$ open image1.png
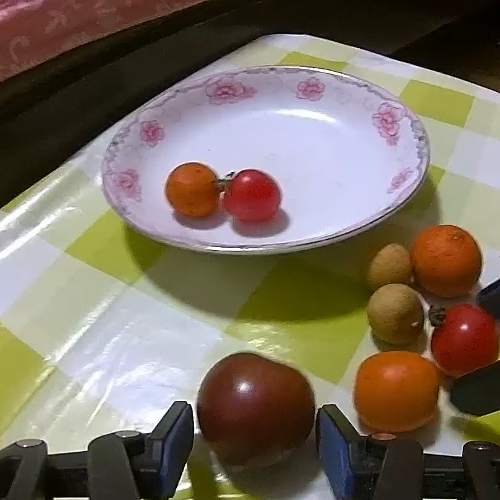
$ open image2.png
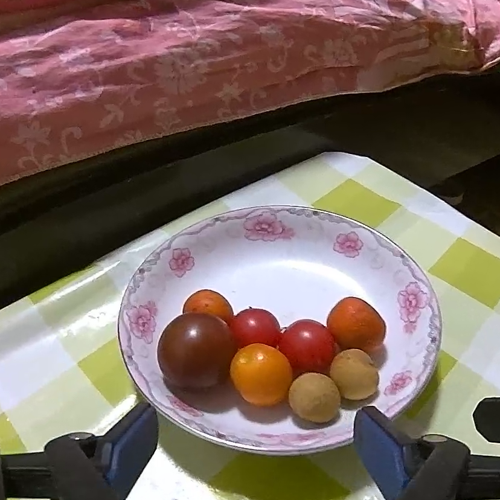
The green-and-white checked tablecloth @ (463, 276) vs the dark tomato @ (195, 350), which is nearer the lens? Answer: dark tomato
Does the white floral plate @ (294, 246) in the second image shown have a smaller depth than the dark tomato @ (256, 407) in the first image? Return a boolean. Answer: False
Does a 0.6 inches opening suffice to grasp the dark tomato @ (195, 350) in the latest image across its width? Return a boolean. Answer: False
